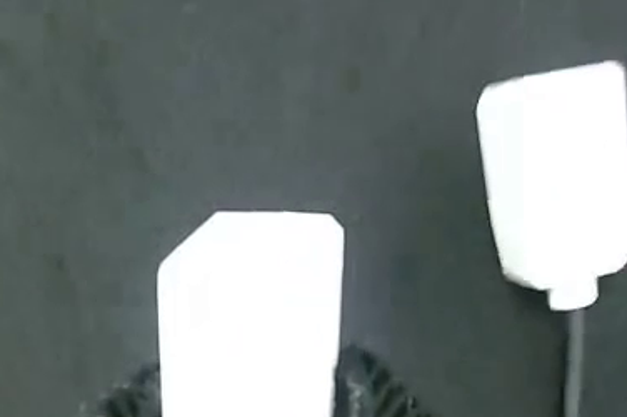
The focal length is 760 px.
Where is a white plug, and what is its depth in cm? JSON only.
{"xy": [552, 129], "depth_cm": 17.5}
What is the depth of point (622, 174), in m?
0.183
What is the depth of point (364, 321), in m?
0.190
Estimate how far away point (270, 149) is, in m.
0.180
